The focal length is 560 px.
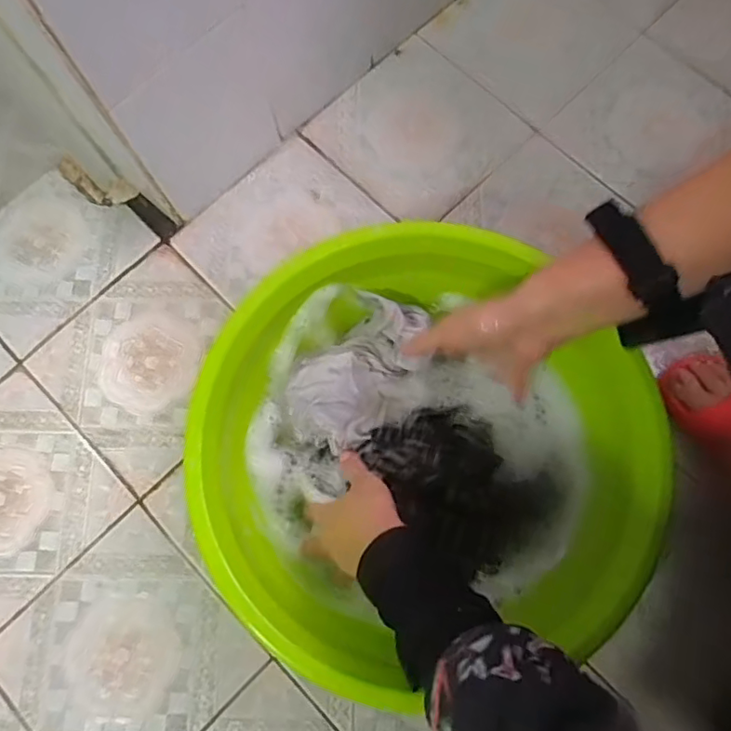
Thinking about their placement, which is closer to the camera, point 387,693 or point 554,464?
point 387,693

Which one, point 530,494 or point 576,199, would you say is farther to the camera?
point 576,199

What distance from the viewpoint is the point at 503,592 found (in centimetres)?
49.5

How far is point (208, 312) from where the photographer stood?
0.617 metres

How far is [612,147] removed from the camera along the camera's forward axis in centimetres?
69.8

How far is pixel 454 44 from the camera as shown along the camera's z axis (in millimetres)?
709

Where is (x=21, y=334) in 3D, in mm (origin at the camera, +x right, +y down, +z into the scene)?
(-378, -34, 620)

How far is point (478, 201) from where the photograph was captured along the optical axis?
25.92 inches

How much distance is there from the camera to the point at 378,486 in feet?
1.482

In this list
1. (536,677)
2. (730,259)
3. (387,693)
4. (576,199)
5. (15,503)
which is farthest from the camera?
(576,199)

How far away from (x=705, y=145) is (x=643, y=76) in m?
0.121

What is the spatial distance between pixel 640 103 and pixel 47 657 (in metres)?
0.908

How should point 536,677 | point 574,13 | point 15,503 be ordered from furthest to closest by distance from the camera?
point 574,13 → point 15,503 → point 536,677

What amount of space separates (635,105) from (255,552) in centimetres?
69.6

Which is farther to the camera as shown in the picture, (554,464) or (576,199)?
(576,199)

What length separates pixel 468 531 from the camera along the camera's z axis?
476 millimetres

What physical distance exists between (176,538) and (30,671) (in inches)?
6.90

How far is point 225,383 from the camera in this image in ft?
1.492

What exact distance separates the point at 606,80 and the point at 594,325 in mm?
501

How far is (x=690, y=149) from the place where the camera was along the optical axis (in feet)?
2.263

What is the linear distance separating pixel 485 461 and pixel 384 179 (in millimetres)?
357

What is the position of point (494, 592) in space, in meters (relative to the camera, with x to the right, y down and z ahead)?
(0.113, 0.200, 0.494)

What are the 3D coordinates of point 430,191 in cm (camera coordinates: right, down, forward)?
(7.6, -20.6, 66.7)
